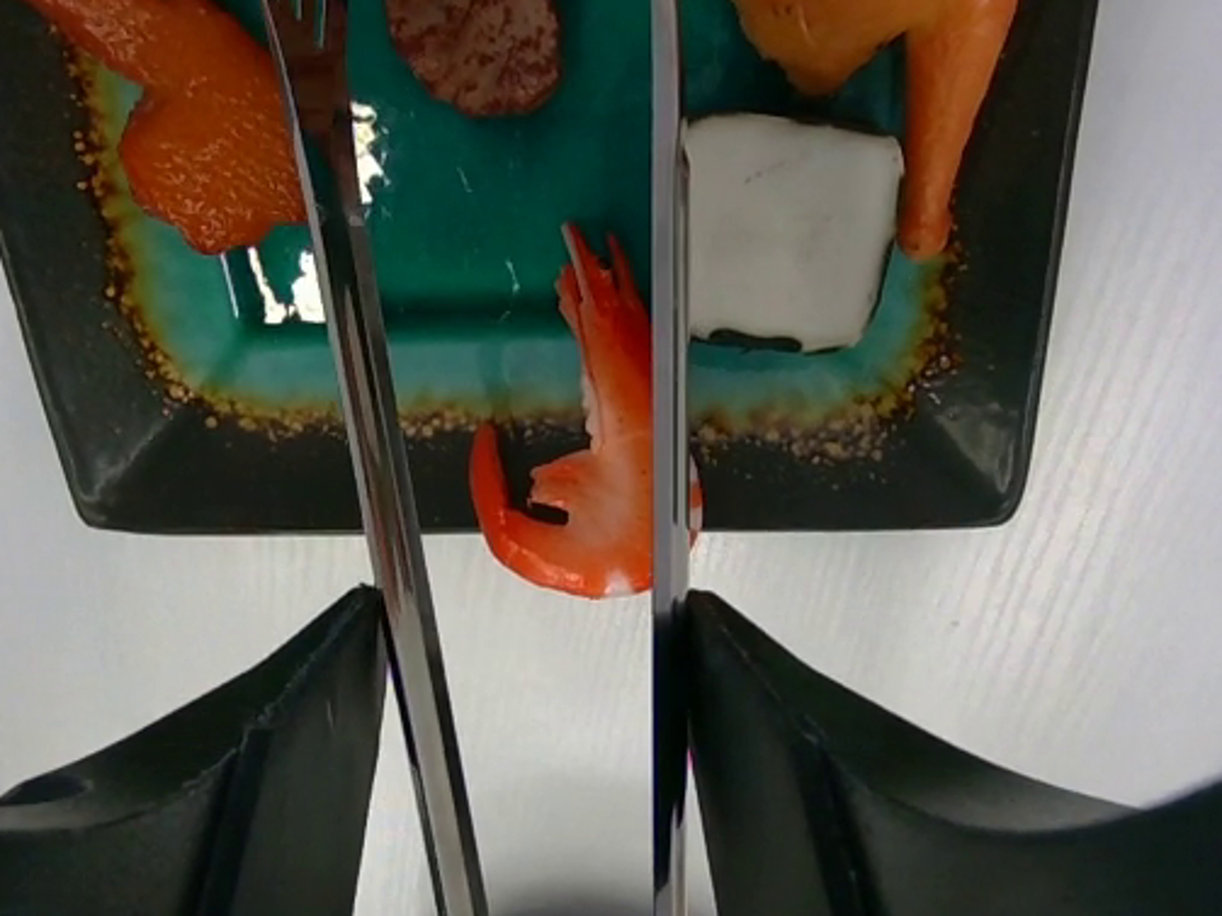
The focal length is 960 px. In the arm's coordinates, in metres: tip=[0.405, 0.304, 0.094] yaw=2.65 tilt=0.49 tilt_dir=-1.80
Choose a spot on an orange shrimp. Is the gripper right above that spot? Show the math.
Orange shrimp: at (593, 552)
Going straight down, the gripper lands at: (567, 487)
Gap right in the image ≈ 0.006 m
Gap up in the image ≈ -0.011 m
Image right, in the arm's axes = (cos(yaw), sin(yaw)) = (cos(2.65), sin(2.65)) = (-0.882, 0.472)
Image up, in the arm's axes = (-sin(yaw), cos(yaw)) = (-0.472, -0.882)
Move = gap right × image right + gap up × image up = 0.006 × (-0.882, 0.472) + (-0.011) × (-0.472, -0.882) = (0.000, 0.013) m
New position = tip + move = (0.405, 0.304) + (0.000, 0.013) = (0.405, 0.317) m
Distance to move = √(0.000² + 0.013²) = 0.013 m
Lined up (within 0.02 m)? 0.013 < 0.02, so yes
